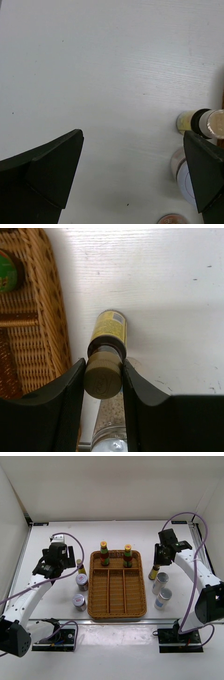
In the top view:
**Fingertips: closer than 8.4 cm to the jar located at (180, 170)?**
No

